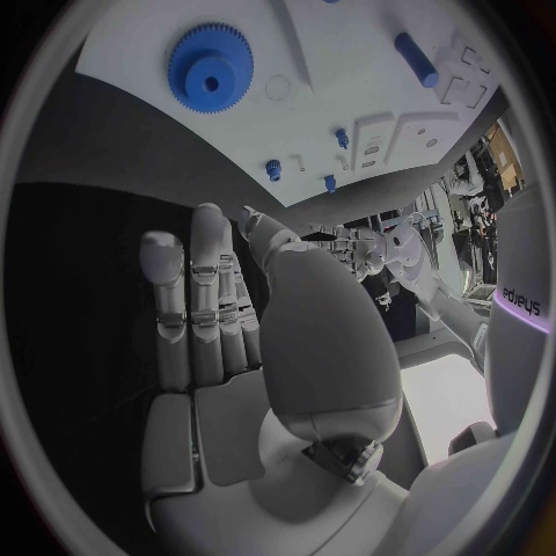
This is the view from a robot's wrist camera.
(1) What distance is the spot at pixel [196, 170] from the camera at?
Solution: 17 centimeters
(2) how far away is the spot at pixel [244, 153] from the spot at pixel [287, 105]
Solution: 7 centimeters
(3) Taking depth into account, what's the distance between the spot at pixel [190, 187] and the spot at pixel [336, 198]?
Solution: 35 centimeters
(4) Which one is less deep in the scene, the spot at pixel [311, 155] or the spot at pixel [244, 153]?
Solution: the spot at pixel [244, 153]
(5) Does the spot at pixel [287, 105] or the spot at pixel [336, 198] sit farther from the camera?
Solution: the spot at pixel [336, 198]
